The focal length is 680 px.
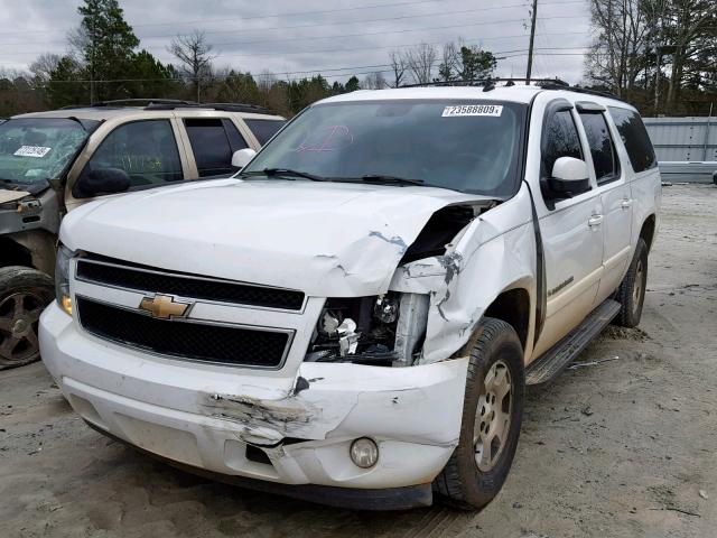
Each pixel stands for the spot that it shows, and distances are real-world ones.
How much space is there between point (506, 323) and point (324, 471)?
45.4 inches

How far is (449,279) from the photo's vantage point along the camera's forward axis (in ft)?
8.27

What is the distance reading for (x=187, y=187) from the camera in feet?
12.5

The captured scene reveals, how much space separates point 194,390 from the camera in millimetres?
2451

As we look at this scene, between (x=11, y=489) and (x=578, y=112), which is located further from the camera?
(x=578, y=112)

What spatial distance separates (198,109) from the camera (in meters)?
6.35

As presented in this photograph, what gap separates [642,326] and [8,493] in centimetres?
531

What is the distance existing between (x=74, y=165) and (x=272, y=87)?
2228 inches

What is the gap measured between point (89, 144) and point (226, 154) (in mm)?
1349

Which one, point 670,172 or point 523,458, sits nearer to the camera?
point 523,458

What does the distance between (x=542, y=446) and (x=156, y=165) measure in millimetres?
3833

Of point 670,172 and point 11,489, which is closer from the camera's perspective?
point 11,489

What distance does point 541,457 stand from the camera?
143 inches

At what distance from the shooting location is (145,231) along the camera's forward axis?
275 centimetres

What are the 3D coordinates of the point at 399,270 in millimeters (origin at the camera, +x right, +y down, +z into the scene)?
(153, 6, 2529)

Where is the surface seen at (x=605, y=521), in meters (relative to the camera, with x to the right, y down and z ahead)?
(1.10, 1.12, 3.01)

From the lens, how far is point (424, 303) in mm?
2500

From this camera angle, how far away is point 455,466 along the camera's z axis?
272 centimetres

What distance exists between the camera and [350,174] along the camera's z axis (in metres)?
3.80

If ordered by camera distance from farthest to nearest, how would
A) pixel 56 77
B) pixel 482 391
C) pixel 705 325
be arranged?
pixel 56 77
pixel 705 325
pixel 482 391

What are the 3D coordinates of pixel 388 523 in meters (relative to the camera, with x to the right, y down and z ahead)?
(0.13, 1.11, 2.96)

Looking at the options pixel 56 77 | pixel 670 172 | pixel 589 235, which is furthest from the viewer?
pixel 56 77

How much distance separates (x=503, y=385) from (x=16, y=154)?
4429 millimetres
